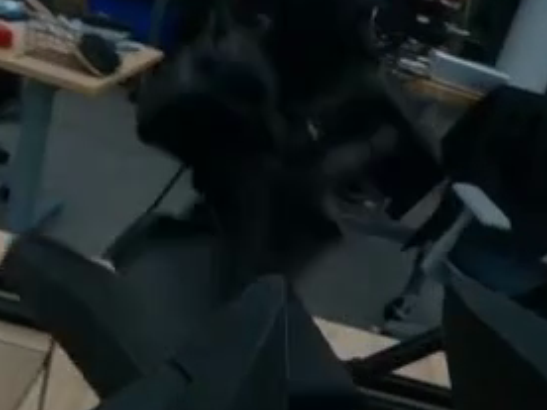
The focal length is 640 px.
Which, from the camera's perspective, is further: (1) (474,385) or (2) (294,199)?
(2) (294,199)

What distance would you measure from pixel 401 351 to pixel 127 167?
2.951 metres

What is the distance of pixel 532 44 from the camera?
513.8 centimetres

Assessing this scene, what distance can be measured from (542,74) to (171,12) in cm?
303.7

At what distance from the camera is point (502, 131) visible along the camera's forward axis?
2263 millimetres

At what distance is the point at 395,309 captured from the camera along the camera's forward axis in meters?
2.691

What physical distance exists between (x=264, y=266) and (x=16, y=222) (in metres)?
2.450

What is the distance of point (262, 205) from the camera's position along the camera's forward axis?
1.004 ft

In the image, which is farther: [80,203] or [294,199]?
[80,203]

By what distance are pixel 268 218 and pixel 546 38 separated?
5.473 meters

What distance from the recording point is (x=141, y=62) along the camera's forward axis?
2.344 meters

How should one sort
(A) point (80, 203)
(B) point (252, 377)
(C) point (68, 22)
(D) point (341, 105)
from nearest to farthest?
1. (B) point (252, 377)
2. (D) point (341, 105)
3. (C) point (68, 22)
4. (A) point (80, 203)

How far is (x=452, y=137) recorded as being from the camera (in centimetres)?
240.2

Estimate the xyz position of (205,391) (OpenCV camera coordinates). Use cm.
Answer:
(-0.7, 1.9, 6.8)

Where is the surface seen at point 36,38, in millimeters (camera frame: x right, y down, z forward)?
(-761, -538, 2109)

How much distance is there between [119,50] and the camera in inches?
91.86

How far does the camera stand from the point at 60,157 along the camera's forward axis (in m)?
3.353

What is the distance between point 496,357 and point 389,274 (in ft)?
10.053

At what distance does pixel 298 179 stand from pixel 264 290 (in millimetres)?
210

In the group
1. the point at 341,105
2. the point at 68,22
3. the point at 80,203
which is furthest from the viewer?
the point at 80,203

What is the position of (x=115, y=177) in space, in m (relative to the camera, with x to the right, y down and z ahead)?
(-0.801, -0.142, 3.339)

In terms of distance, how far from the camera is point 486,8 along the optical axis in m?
5.112

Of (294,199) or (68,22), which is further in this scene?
(68,22)
